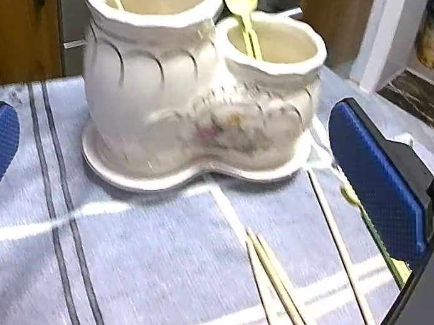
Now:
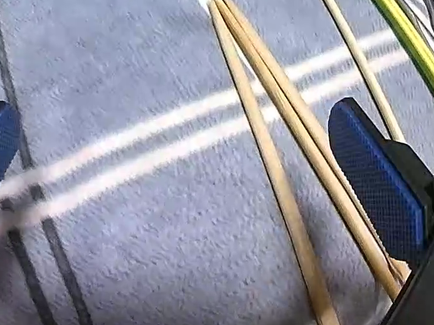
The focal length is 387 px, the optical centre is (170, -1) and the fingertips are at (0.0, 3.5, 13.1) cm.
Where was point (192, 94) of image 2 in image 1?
[231, 308]
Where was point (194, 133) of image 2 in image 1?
out of view
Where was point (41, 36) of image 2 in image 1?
[115, 256]
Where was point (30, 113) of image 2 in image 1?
[110, 315]
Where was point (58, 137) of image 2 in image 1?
out of view
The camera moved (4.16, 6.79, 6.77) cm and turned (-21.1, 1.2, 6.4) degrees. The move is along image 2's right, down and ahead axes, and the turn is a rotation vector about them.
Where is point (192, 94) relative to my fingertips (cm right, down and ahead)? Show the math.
Match in image 1: (231, 308)
Lens distortion: too large to triangulate
Estimated depth ≈ 17.3 cm
Right of the camera = (x − centre x) × depth ÷ focal length = (192 − 170) × 17.3 ÷ 387 = 1.0 cm
Down from the camera = (y − centre y) × depth ÷ focal length = (94 − (-1)) × 17.3 ÷ 387 = 4.2 cm
From the fingertips = (right, down, depth) − fingertips = (1.0, 4.2, 17.3) − (0.0, 3.5, 13.1) = (1.0, 0.7, 4.2) cm
If I closed now, would that point be between the fingertips? no
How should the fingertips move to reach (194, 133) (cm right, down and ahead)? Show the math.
Match in image 1: out of view, so can't triangulate
Estimated depth ≈ 15.8 cm
Right of the camera ≈ 1.0 cm
Down from the camera ≈ 5.7 cm
From the fingertips = (right, down, depth) − fingertips = (1.0, 5.7, 15.8) − (0.0, 3.5, 13.1) = (1.0, 2.2, 2.7) cm
If I closed now, would that point be between the fingertips? no
